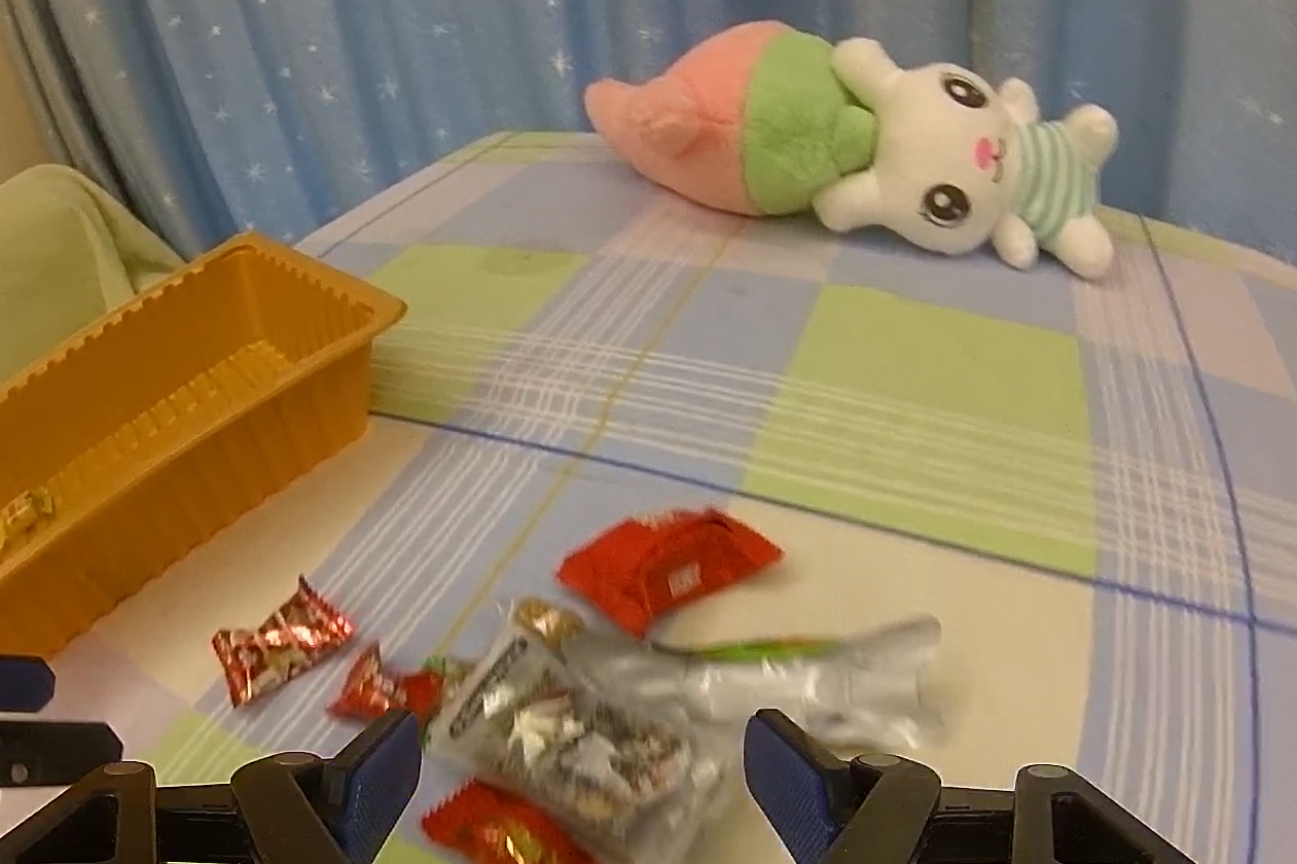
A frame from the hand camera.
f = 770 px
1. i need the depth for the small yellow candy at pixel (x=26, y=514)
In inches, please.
14.5 in
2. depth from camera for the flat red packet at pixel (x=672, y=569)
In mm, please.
259 mm
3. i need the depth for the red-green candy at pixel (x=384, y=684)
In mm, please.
245 mm
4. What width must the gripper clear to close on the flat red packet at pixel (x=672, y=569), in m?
0.034 m
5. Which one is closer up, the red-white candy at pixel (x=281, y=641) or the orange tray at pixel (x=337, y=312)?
The red-white candy
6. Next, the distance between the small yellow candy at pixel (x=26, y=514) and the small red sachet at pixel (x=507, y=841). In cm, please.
36.3 cm
